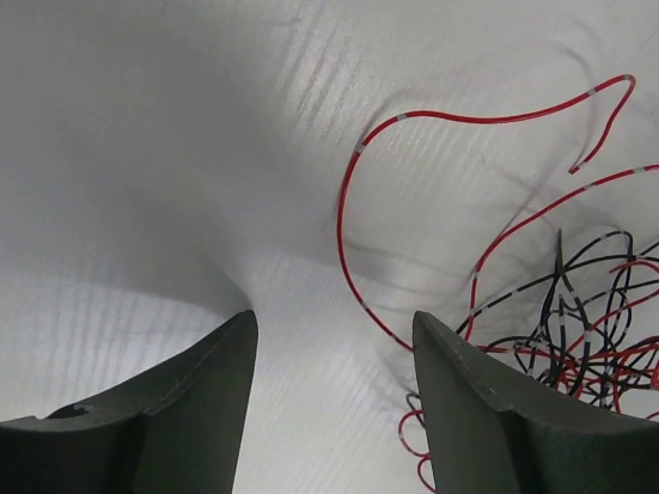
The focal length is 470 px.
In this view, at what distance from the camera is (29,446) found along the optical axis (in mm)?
41

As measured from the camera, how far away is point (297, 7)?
0.357 ft

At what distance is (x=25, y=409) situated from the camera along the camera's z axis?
0.453 feet

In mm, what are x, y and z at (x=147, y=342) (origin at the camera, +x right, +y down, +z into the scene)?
(-56, 29, 140)

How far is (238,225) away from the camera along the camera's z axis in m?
0.131

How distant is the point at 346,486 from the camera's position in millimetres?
218

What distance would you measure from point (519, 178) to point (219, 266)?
0.103 m

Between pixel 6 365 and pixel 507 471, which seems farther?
pixel 6 365

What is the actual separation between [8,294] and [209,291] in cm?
5.1

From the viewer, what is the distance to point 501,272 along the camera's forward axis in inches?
6.99

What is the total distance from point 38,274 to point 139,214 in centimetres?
3.0

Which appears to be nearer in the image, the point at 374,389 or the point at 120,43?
the point at 120,43

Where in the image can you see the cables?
(598, 333)

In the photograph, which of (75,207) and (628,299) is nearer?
(75,207)

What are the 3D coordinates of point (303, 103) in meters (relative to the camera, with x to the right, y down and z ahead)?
(-0.007, -0.037, 0.120)

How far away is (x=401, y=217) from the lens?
0.149 meters

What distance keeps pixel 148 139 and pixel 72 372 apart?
3.00 inches

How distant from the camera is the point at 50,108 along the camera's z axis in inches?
4.00
